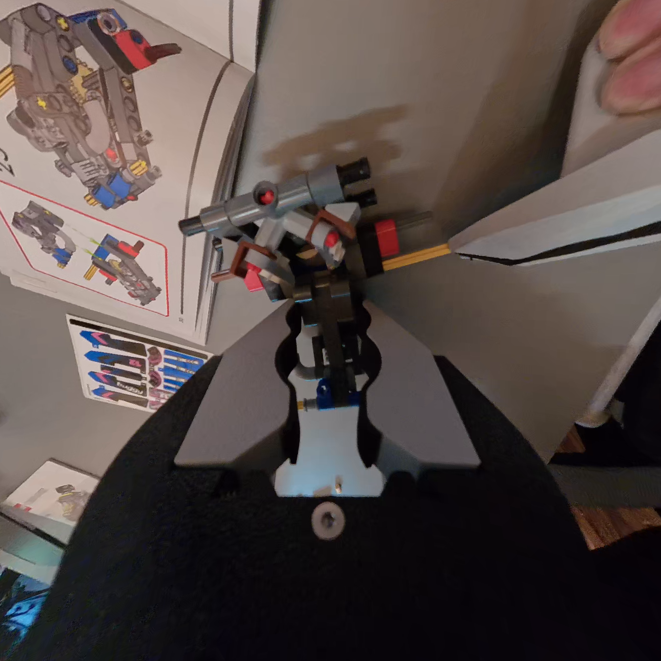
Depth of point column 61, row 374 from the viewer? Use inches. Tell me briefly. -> In camera coordinates, point column 61, row 374 has a depth of 7.6in.
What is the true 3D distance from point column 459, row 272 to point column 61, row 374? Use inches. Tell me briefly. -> Point column 459, row 272 and point column 61, row 374 are 10.5in apart.
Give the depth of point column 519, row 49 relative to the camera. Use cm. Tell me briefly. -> In this image, the depth of point column 519, row 49 is roughly 9.4cm.
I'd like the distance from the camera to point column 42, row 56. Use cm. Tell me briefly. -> The camera is separated from point column 42, row 56 by 8.3cm.
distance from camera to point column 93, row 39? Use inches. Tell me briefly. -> The distance between the lens and point column 93, row 39 is 3.3in.
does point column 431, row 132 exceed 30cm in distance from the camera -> No
